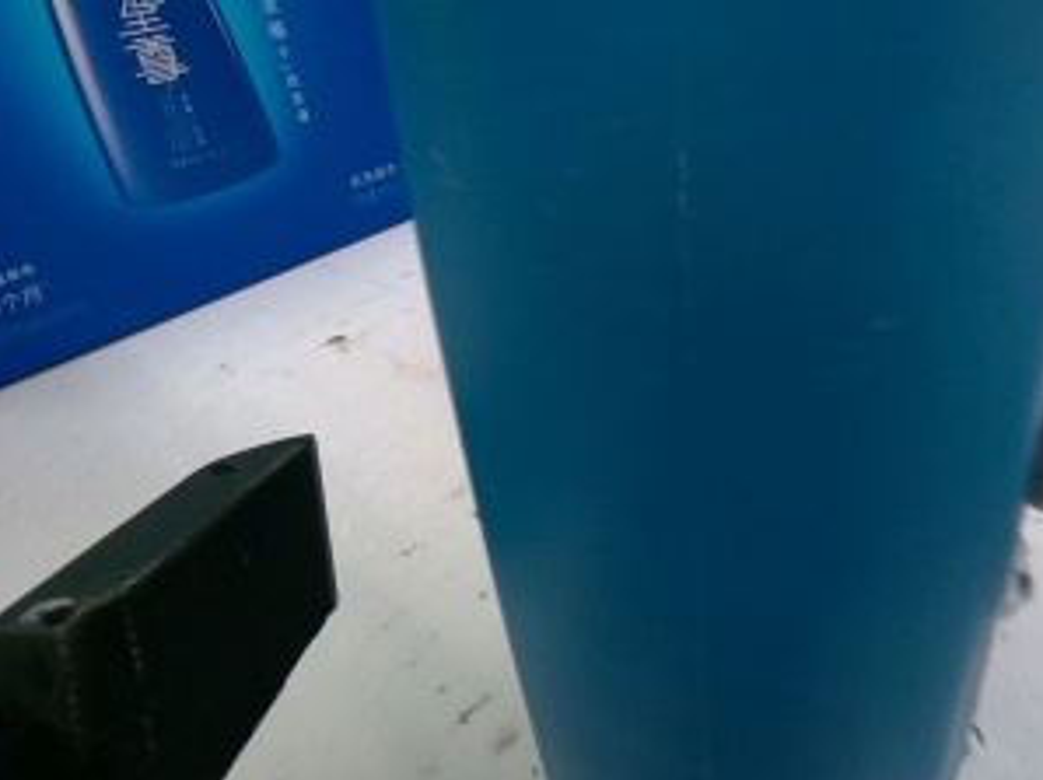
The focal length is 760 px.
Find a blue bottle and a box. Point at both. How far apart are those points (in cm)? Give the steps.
Blue bottle: pixel (169, 96), depth ≈ 29.8 cm
Box: pixel (145, 148), depth ≈ 29.8 cm
Offset in the image plane ≈ 2.3 cm
Depth offset = 29.8 − 29.8 = 0.0 cm
Straight-line distance = √(offset in the image plane² + depth offset²) = √(2.3² + 0.0²) = 2.3 cm
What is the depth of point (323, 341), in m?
0.30
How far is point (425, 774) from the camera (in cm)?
14.5
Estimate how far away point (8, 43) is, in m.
0.26
